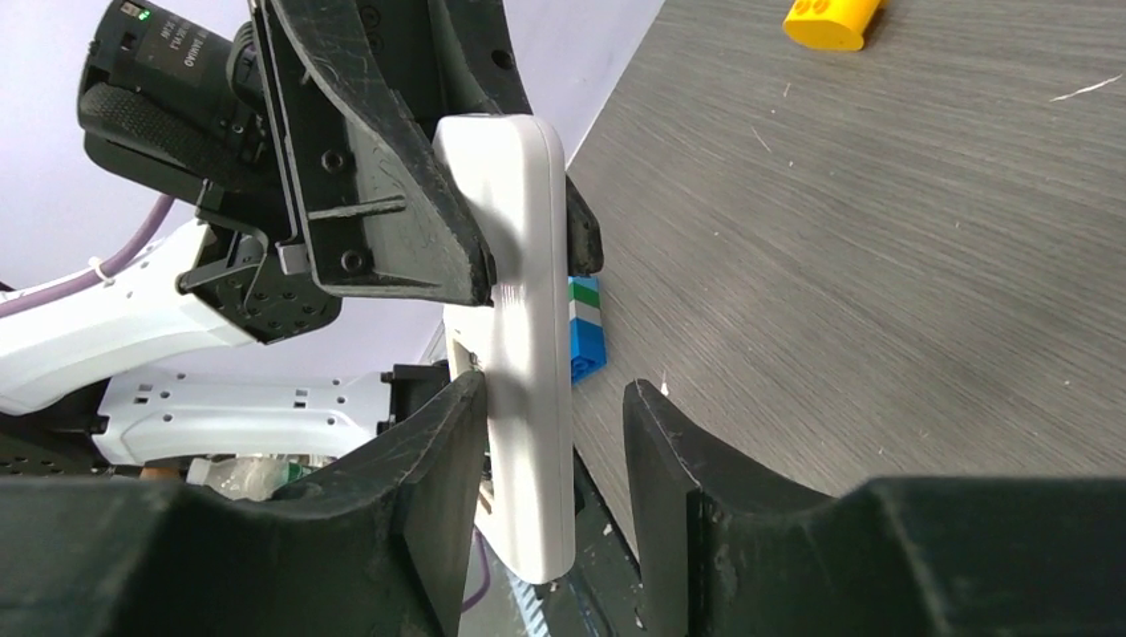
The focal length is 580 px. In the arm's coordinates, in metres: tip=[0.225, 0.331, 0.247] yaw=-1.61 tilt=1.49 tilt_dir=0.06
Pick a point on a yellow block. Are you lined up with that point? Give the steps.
Yellow block: at (838, 32)
Spot straight below the gripper: (554, 385)
Error right in the picture: about 0.051 m
Error up in the picture: about 0.301 m
Picture right, in the arm's axes = (cos(yaw), sin(yaw)) = (cos(-1.61), sin(-1.61)) = (-0.039, -0.999)
Picture up, in the arm's axes = (-sin(yaw), cos(yaw)) = (0.999, -0.039)
Move = error right * picture right + error up * picture up = 0.051 * (-0.039, -0.999) + 0.301 * (0.999, -0.039) = (0.299, -0.063) m
Goal = tip + move = (0.225, 0.331) + (0.299, -0.063) = (0.524, 0.268) m
Length of the move = sqrt(0.299^2 + (-0.063)^2) = 0.306 m
Lined up (within 0.02 m)? 0.306 >= 0.02, so no
